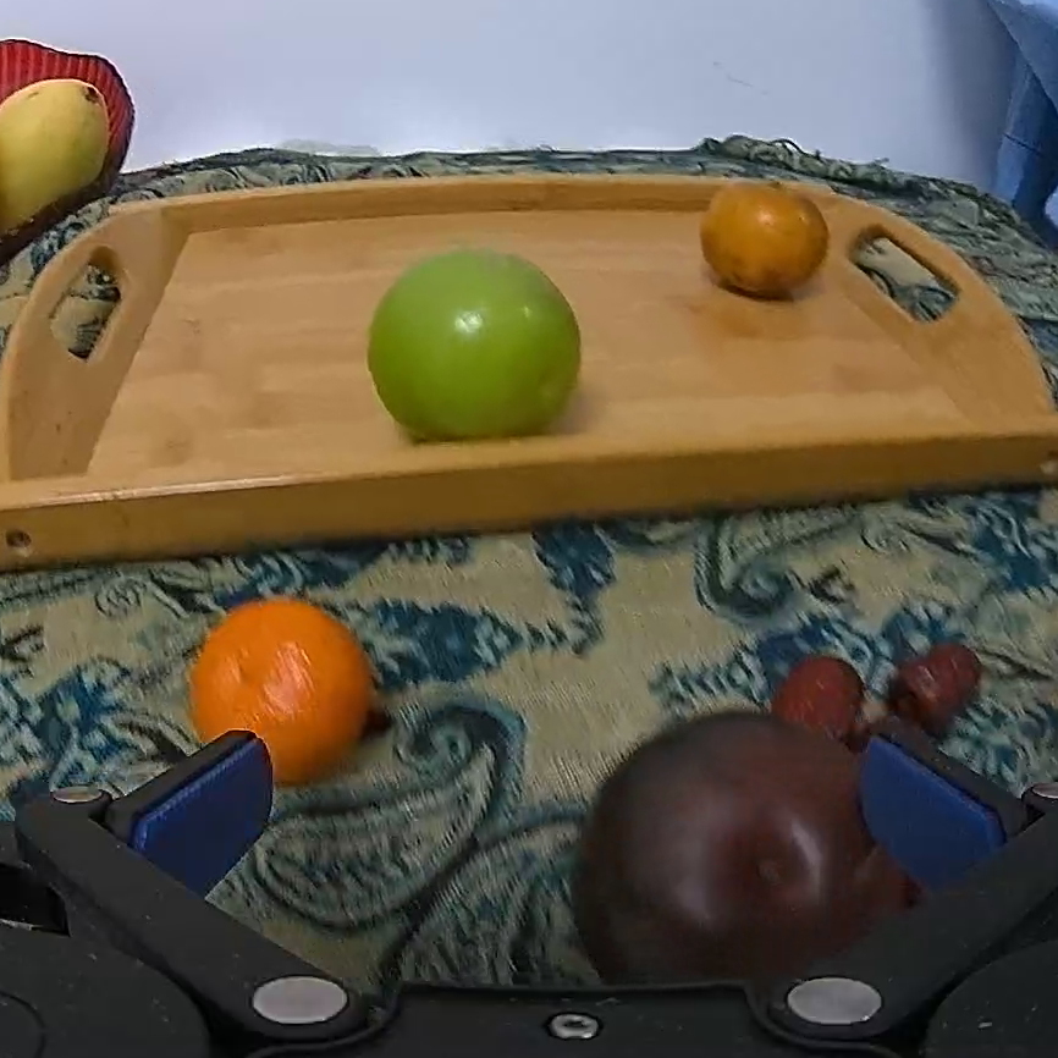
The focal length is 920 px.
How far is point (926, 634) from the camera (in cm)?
23.8
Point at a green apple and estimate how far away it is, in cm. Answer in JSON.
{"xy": [474, 346], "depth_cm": 23.5}
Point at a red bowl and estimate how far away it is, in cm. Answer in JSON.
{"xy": [1, 72], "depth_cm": 48.3}
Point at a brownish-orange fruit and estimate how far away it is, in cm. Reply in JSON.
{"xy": [764, 238], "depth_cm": 35.4}
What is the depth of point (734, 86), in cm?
72.5
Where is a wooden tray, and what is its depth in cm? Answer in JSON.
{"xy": [822, 431], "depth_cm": 25.6}
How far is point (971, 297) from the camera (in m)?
0.34
